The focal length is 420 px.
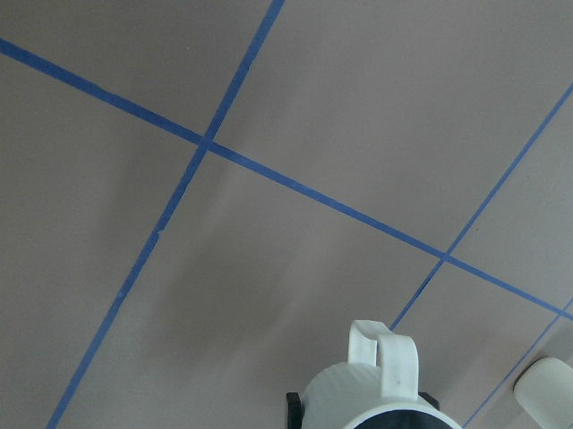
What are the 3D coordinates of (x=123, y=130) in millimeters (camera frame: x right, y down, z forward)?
(-142, -76, 362)

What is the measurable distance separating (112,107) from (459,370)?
73.2 centimetres

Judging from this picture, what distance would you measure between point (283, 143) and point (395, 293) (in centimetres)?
30.0

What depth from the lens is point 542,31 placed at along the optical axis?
483mm

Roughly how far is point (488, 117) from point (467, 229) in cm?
16.2

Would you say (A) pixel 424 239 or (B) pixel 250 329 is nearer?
(B) pixel 250 329

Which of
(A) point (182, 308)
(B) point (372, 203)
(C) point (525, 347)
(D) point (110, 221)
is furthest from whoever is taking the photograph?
(C) point (525, 347)

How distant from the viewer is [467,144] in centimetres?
52.0

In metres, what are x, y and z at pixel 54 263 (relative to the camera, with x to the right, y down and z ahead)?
(-0.220, 0.044, 0.392)

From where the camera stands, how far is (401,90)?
44.9cm

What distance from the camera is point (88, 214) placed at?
38.4cm

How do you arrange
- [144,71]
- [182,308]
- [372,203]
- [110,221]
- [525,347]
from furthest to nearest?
[525,347] > [372,203] > [182,308] > [110,221] > [144,71]

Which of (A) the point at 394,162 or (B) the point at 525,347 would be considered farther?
(B) the point at 525,347

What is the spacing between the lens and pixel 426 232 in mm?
566

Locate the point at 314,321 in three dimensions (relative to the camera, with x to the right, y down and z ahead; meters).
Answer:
(0.037, 0.141, 0.562)

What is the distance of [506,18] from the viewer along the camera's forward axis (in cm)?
45.6

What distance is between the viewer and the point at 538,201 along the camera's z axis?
62.7 cm

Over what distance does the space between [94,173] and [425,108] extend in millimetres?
353

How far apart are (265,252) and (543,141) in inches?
16.25

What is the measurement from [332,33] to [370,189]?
0.601 ft

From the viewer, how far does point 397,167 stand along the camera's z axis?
495 millimetres

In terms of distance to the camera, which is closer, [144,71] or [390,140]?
[144,71]

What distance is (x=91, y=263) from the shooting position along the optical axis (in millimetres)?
406
